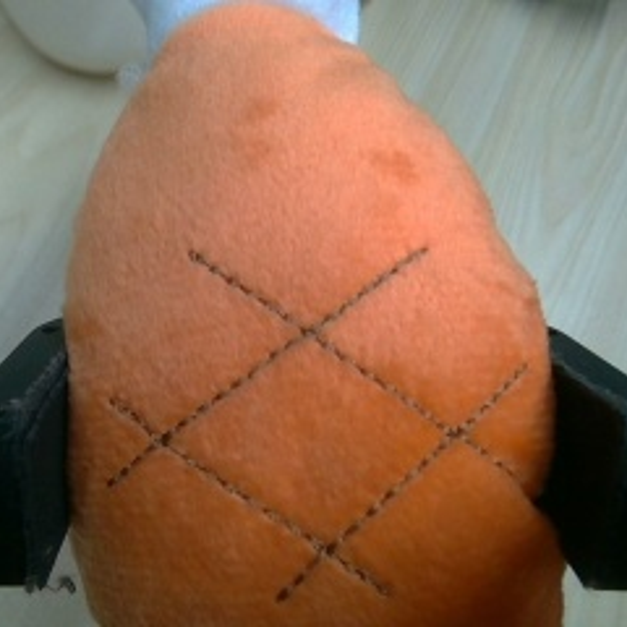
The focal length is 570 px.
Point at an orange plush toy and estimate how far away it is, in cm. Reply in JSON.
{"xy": [306, 333], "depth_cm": 6.3}
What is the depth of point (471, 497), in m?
0.065
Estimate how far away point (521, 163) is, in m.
0.226
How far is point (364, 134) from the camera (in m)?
0.068
